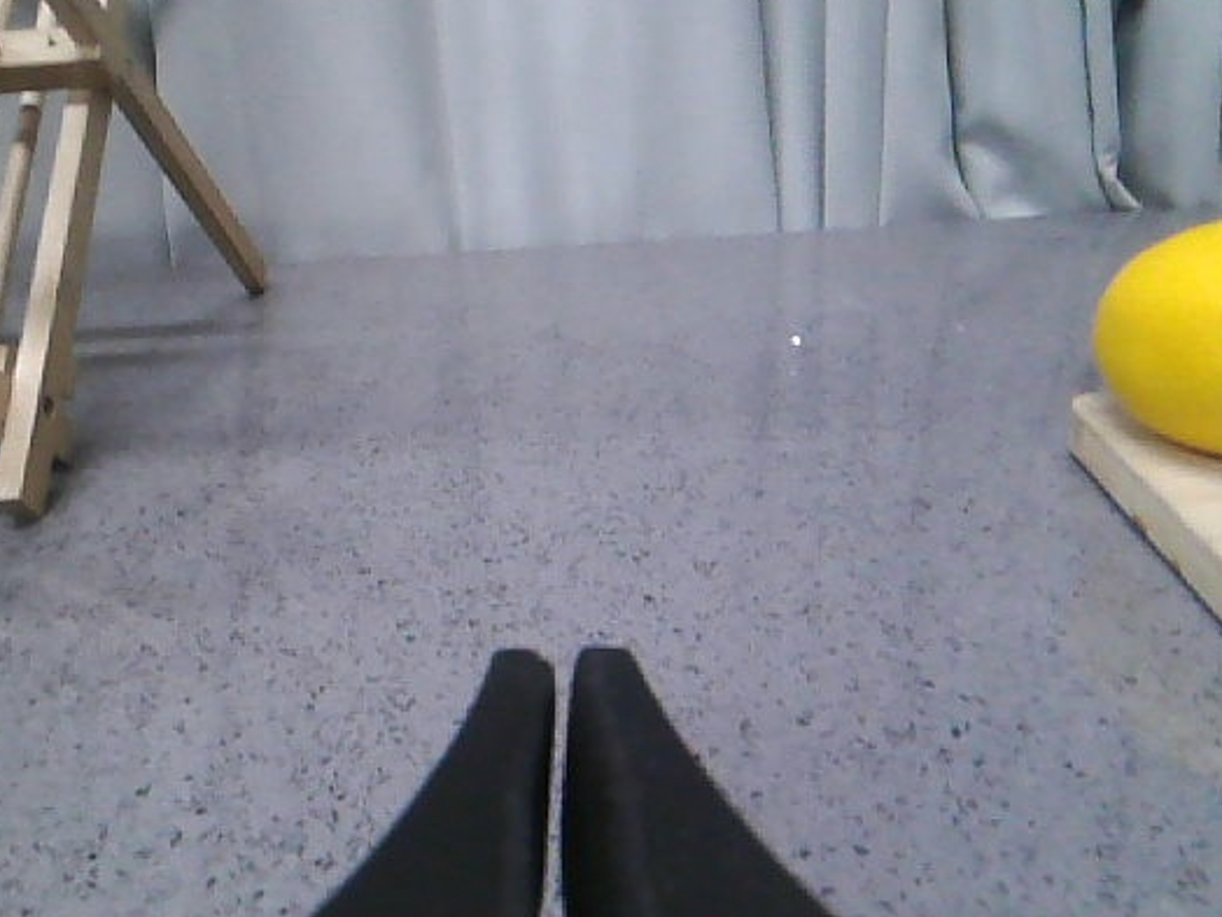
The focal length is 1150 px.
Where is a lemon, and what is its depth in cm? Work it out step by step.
Pixel: (1202, 320)
Endpoints: (1201, 227), (1201, 449)
Span in pixels = 449 − 227 = 222 px
Real span ≈ 6.3 cm
Depth = focal length × real span ÷ span in pixels = 1150 × 6.3 ÷ 222 = 32.6 cm
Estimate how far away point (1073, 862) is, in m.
0.222
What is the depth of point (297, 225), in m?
0.705
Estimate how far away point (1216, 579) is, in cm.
28.9
